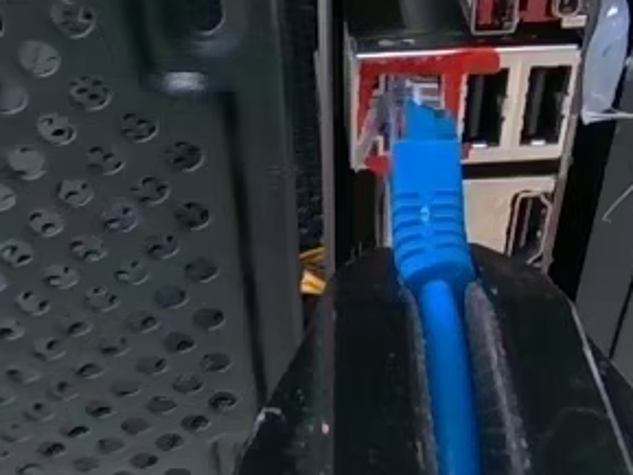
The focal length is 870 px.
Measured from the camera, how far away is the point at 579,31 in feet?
0.376

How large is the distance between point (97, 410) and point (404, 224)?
8.4 cm

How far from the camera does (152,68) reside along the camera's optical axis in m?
0.109

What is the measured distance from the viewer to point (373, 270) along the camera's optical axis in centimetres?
8.5

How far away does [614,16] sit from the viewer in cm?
11.3

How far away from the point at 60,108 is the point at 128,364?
0.161 ft

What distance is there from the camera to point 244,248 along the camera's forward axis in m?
0.129

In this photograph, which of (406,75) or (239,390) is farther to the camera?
(239,390)

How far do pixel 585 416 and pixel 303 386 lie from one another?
0.85 inches

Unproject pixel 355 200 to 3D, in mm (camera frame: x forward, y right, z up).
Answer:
(133, 6, 6)

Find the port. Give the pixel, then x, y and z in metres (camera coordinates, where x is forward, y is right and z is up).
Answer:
(401, 103), at (0.112, 0.011, 0.017)

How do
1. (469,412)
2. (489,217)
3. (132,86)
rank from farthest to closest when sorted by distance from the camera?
(489,217) → (132,86) → (469,412)

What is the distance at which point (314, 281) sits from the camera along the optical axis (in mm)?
137

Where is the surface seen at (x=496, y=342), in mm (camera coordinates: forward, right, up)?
(69, 14, -8)

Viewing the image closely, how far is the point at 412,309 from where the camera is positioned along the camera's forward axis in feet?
0.246

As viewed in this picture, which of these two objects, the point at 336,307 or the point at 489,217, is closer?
the point at 336,307

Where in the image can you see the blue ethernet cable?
(419, 187)

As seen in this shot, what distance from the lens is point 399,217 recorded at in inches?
3.56

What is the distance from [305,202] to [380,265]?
1.72 inches
